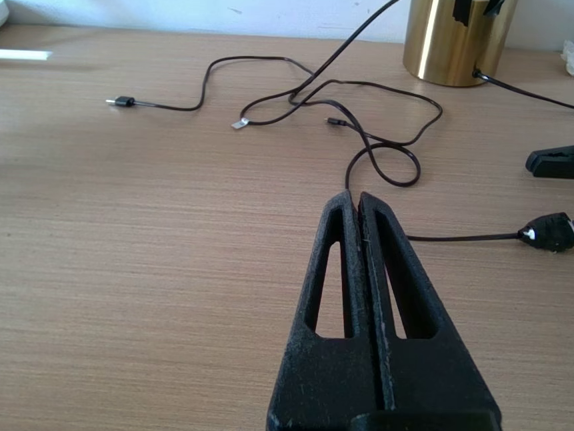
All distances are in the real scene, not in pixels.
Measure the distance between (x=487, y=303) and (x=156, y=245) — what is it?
0.262m

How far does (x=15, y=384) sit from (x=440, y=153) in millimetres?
396

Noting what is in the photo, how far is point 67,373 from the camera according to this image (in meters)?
0.285

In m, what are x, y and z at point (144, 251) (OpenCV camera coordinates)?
(-0.113, 0.028, 0.354)

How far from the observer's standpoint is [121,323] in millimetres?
309

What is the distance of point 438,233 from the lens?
0.359m

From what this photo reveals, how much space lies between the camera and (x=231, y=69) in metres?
0.553

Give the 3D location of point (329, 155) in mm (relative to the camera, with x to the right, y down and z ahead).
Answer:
(43, -60, 429)

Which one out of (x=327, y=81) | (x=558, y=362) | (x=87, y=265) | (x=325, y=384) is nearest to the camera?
(x=325, y=384)

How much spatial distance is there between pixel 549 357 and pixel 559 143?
0.259 meters

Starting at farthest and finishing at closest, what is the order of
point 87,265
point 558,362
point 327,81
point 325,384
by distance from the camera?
point 327,81 → point 87,265 → point 558,362 → point 325,384

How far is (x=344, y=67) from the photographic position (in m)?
0.551

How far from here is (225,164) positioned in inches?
16.74

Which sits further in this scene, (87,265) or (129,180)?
(129,180)

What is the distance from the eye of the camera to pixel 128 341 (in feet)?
0.982

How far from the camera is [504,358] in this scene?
28.1cm

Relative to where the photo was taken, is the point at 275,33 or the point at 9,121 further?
the point at 275,33

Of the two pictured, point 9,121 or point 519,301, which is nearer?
point 519,301

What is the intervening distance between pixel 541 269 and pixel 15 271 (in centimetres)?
41.3

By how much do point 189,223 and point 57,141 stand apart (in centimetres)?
19.0

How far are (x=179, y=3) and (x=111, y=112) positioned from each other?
0.703ft

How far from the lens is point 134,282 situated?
0.333 meters

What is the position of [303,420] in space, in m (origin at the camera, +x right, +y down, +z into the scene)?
(0.003, 0.032, 0.067)
